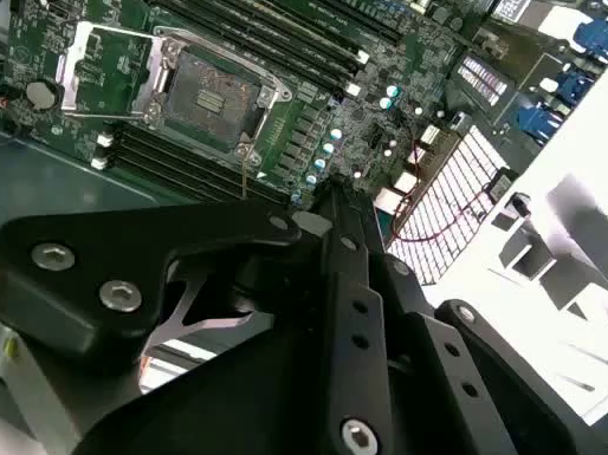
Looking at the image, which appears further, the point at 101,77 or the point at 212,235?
the point at 101,77

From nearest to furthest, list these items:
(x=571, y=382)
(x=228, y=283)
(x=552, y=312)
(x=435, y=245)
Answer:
(x=228, y=283)
(x=435, y=245)
(x=552, y=312)
(x=571, y=382)

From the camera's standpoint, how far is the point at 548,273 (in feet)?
1.388

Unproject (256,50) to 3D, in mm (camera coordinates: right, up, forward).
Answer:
(-33, 121, 323)

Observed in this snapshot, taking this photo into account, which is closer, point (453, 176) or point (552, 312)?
point (453, 176)

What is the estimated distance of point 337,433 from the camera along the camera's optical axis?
0.063 m

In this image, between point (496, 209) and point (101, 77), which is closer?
point (496, 209)

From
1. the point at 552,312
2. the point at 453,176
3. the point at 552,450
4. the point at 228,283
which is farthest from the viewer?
the point at 552,312

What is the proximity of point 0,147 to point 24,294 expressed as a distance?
336mm

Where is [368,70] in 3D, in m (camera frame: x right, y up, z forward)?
(0.044, 0.108, 0.324)

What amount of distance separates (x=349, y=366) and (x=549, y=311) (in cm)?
44.5

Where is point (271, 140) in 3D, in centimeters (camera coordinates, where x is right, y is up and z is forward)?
(-2.4, 6.6, 35.6)

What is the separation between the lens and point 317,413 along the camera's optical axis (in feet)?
0.218

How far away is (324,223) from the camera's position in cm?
13.7

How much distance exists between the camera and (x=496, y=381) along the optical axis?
0.105m

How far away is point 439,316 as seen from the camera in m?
0.120

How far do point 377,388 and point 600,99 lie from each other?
169 mm

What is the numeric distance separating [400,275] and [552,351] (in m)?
0.437

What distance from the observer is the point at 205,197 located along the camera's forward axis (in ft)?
1.252

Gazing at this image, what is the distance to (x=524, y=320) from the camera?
1.504ft

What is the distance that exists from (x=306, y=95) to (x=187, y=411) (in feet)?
0.981

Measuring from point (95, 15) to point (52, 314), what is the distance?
0.312m

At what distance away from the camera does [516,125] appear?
0.226 meters
